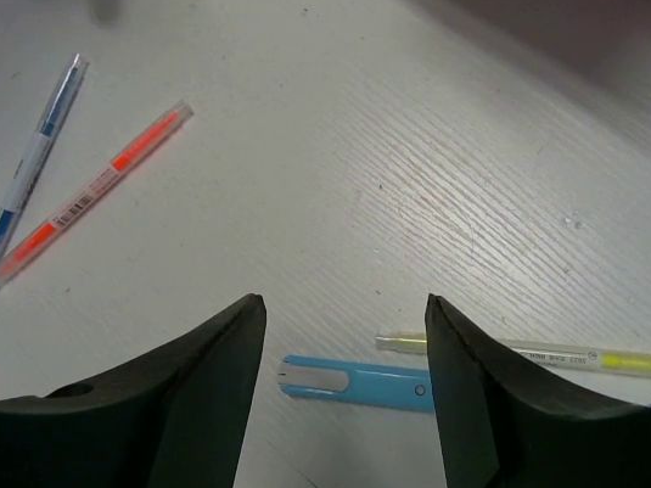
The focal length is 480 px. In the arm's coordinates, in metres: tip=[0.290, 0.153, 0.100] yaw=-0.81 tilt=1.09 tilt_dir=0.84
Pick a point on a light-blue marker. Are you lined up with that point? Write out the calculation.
Light-blue marker: pixel (24, 179)
Going straight down, the gripper lands at: (378, 322)
Error right in the image ~ -0.207 m
Error up in the image ~ 0.081 m
Image right, in the arm's axes = (cos(yaw), sin(yaw)) = (cos(-0.81), sin(-0.81)) = (0.689, -0.724)
Image up, in the arm's axes = (-sin(yaw), cos(yaw)) = (0.724, 0.689)
Move = error right * image right + error up * image up = -0.207 * (0.689, -0.724) + 0.081 * (0.724, 0.689) = (-0.084, 0.206) m
Target = tip + move = (0.290, 0.153) + (-0.084, 0.206) = (0.206, 0.359) m
Distance to move = sqrt((-0.084)**2 + 0.206**2) = 0.222 m
Lined up (within 0.02 m)? 0.222 >= 0.02, so no
